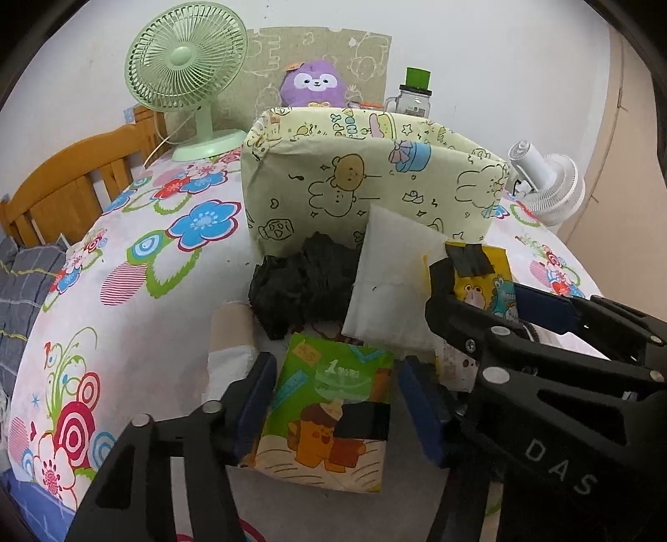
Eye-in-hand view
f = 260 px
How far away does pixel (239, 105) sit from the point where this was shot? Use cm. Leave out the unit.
46.5

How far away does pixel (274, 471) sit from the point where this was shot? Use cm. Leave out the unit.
8.4

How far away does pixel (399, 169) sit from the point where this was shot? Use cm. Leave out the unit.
14.4

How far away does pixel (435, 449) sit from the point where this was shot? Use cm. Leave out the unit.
6.2

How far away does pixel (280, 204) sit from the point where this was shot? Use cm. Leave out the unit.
14.8

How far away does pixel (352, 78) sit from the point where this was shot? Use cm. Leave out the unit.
46.4

